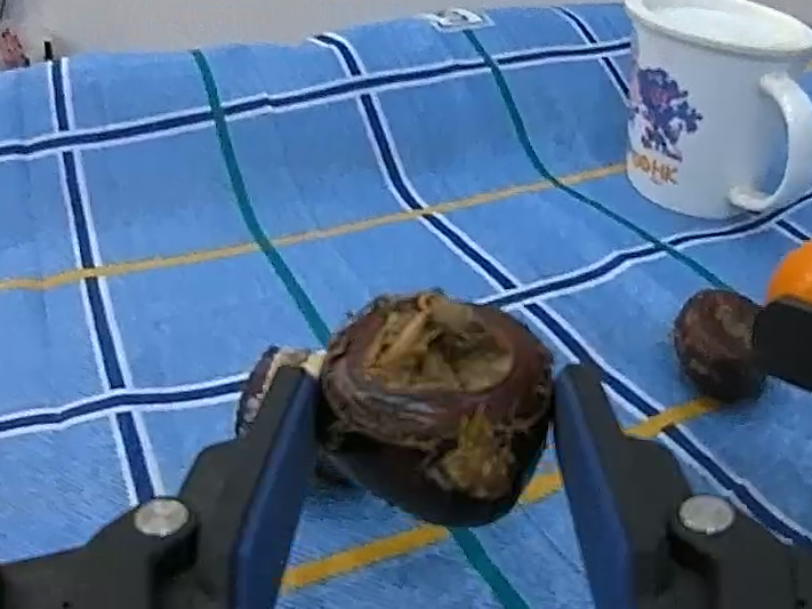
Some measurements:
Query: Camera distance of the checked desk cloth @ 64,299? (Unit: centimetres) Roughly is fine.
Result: 25 cm
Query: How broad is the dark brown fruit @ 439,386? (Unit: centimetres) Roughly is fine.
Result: 4 cm
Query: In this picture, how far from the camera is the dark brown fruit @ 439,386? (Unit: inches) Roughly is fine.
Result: 4 in
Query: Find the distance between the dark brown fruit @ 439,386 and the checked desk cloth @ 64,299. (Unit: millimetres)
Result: 203 mm
